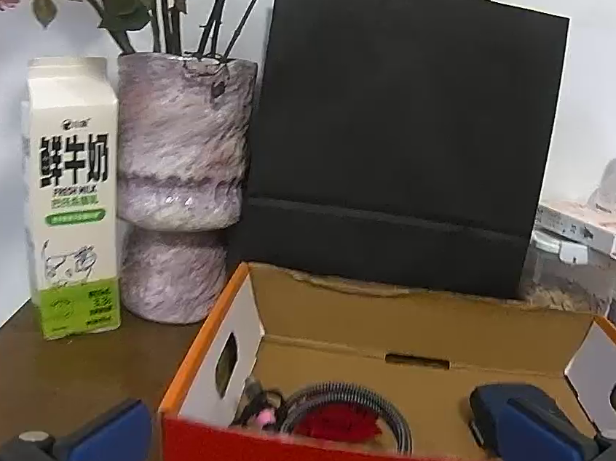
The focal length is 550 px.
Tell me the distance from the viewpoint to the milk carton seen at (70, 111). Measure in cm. Approximately 36.8 centimetres.
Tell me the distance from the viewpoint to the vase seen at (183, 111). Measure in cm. Approximately 40.4 centimetres.
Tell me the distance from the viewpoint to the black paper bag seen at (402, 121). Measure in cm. Approximately 43.0 centimetres.
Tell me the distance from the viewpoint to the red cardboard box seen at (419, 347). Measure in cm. Approximately 47.0 centimetres.
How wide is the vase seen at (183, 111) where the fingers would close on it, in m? Close to 0.107 metres.
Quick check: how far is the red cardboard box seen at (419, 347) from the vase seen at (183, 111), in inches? approx 11.0 inches
